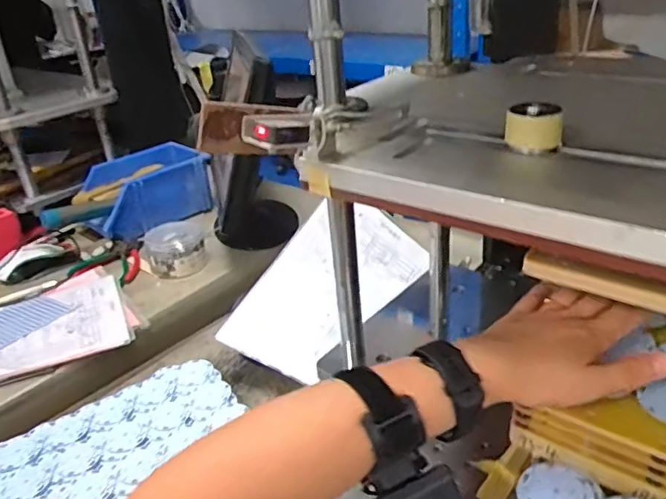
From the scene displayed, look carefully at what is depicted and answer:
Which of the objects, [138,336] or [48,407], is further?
[138,336]

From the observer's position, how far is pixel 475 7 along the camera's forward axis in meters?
0.742

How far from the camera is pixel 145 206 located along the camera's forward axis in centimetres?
110.5

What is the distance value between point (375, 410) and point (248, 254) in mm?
742

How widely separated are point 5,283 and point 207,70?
78.9cm

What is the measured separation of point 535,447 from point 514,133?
0.775ft

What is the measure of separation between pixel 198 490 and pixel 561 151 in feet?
0.983

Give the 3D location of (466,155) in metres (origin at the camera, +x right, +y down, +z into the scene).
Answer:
(0.089, -0.063, 0.394)

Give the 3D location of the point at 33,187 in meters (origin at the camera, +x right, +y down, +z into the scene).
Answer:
(-0.595, -0.124, 1.147)

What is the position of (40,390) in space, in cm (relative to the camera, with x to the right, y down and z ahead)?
(-37.6, 18.2, 74.2)

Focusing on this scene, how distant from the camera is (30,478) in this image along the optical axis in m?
0.569

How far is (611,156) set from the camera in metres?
0.370

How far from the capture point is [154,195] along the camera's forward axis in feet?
3.656

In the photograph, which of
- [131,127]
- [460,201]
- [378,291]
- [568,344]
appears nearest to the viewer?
[460,201]

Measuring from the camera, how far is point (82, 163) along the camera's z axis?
1.265 metres

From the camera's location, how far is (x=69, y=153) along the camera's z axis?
4.173ft

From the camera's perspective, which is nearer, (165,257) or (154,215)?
(165,257)

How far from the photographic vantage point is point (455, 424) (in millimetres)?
372

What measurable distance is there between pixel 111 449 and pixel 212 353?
0.207 metres

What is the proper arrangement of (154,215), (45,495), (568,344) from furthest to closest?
(154,215) → (45,495) → (568,344)

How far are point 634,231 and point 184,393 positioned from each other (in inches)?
21.11

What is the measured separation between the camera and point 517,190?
35.2 centimetres

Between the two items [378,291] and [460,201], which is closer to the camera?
[460,201]
